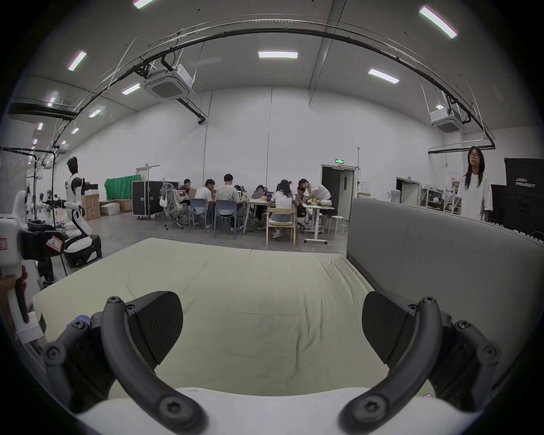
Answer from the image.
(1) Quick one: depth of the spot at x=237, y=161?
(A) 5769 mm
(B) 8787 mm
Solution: A
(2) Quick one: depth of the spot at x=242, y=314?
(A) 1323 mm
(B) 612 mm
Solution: B
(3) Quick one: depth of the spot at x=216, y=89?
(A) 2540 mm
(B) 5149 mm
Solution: B
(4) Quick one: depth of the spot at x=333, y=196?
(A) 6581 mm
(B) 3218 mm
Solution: A
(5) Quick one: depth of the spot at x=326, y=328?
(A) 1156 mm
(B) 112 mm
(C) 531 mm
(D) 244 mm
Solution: C
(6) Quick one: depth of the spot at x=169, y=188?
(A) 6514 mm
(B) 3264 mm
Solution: B
